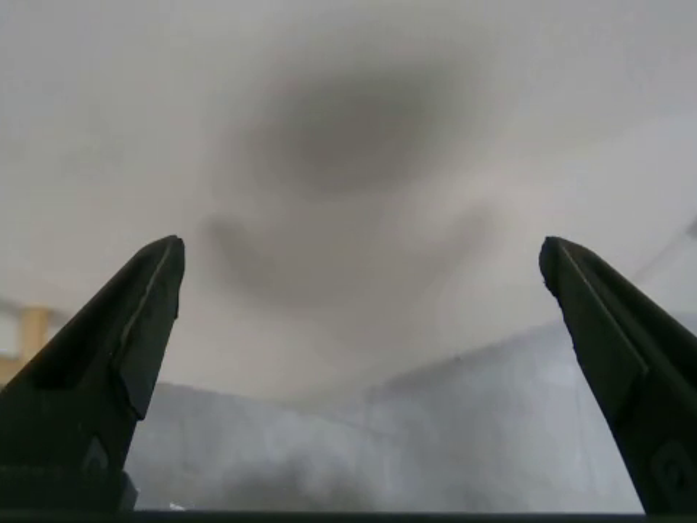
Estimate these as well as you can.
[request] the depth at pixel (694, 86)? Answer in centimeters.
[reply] 24.6cm
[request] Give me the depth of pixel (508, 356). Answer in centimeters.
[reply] 69.5cm
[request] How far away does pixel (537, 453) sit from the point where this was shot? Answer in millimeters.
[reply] 649mm
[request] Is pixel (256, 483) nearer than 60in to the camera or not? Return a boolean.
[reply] true
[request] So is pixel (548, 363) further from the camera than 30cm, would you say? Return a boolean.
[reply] true
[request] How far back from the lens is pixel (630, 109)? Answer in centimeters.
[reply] 26.6cm
